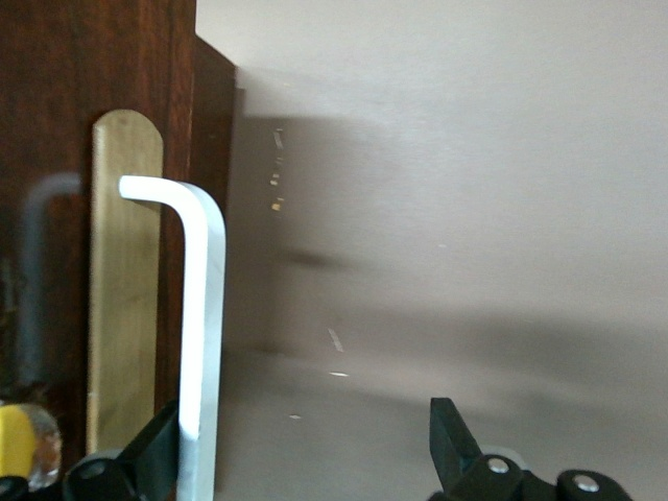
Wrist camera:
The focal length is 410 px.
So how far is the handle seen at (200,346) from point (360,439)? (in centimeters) Straight line: 18.7cm.
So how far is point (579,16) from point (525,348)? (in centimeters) Straight line: 19.2cm.
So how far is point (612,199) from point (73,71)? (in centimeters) Straight line: 26.1cm.
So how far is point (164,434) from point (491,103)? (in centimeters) Straight line: 23.5cm.
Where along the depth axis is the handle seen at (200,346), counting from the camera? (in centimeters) It's roughly 12.9cm from the lens.
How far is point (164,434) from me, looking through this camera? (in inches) Roughly 5.0in.
